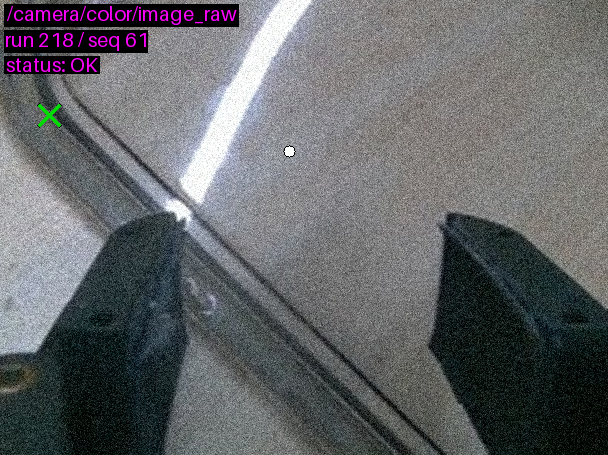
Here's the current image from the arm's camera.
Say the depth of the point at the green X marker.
12.1 centimetres
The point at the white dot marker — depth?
13.5 centimetres
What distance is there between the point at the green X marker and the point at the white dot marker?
4.8 centimetres
